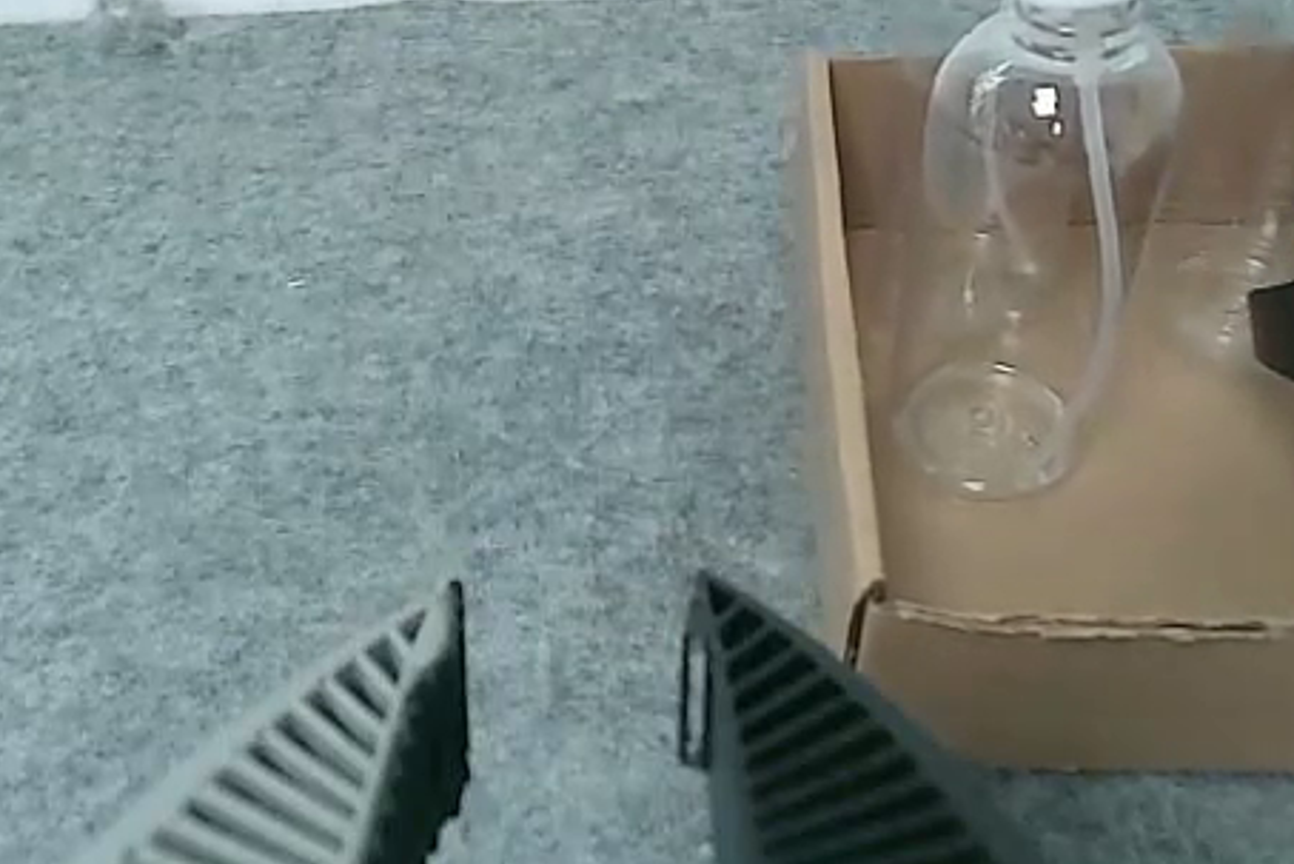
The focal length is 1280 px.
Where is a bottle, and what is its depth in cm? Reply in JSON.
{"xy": [1053, 101], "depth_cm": 21.9}
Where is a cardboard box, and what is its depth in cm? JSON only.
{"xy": [1249, 591], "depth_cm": 25.6}
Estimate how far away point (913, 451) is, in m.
0.288
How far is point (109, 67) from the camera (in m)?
0.449
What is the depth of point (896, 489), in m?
0.281
